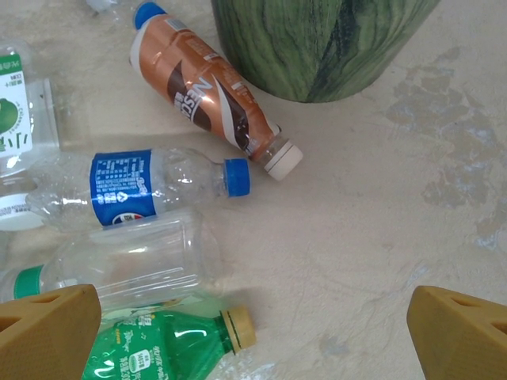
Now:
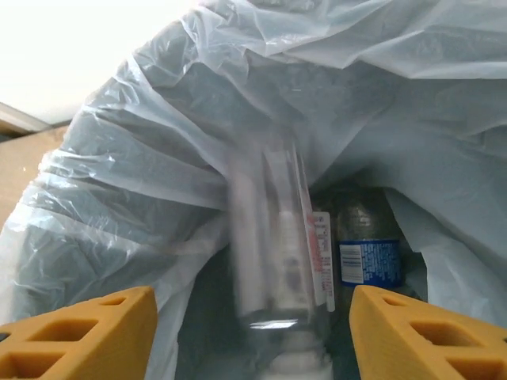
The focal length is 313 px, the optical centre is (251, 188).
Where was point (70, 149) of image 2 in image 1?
out of view
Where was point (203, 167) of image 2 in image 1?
out of view
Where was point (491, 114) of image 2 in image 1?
out of view
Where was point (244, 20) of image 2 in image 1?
out of view
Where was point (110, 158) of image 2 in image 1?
out of view
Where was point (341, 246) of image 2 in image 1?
out of view
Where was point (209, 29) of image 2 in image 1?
out of view
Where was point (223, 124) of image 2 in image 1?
out of view
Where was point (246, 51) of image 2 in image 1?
out of view
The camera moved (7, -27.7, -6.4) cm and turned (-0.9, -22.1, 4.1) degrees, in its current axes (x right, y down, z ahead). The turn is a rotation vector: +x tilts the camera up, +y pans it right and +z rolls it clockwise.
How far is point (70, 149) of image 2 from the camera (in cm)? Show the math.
Match in image 1: out of view, so can't triangulate
Depth ~ 15.4 cm
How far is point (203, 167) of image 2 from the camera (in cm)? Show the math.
Match in image 1: out of view, so can't triangulate
Depth ~ 21.8 cm
